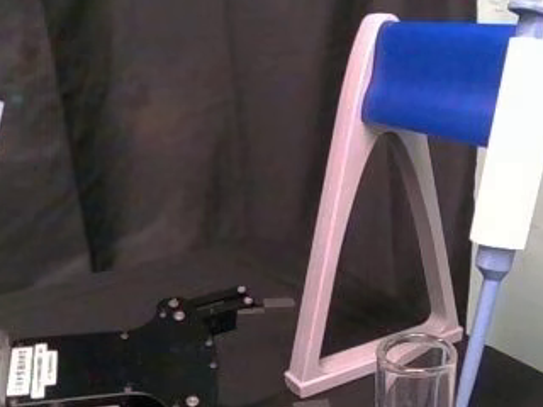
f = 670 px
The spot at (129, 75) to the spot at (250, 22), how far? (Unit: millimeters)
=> I'd say 149 millimeters.
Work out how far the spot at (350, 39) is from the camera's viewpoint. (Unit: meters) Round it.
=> That's 0.82 meters.
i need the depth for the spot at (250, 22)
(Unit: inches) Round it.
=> Looks like 31 inches.
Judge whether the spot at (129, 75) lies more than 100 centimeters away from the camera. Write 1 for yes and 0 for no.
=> 0
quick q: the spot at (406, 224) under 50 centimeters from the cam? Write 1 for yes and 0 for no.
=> 0
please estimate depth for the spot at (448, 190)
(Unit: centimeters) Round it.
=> Estimated at 88 centimeters.
